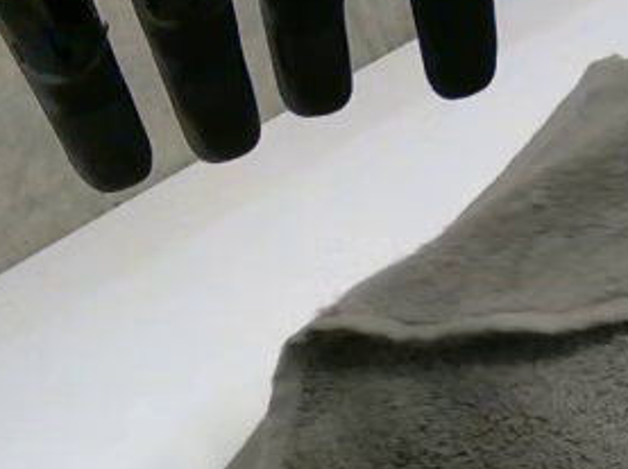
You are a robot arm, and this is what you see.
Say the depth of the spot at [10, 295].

57.6 centimetres.

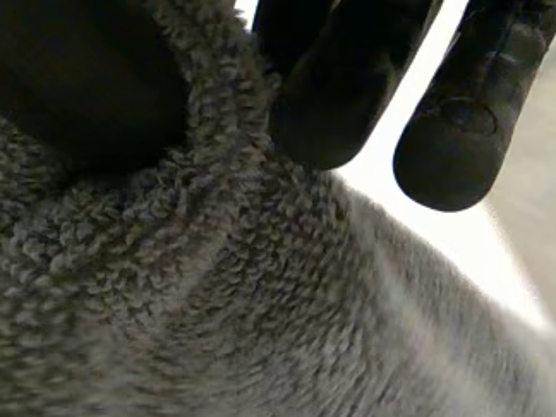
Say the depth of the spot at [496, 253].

70.9 centimetres.

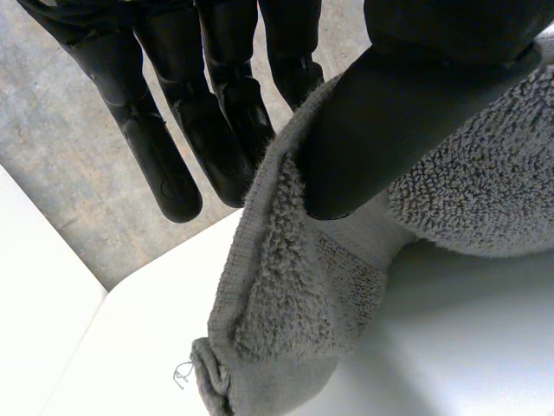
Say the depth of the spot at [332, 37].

60.8 centimetres.

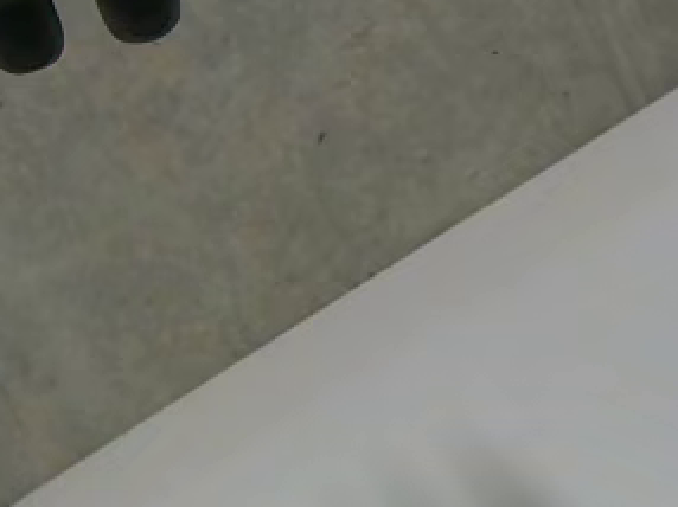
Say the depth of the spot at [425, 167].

64.2 centimetres.

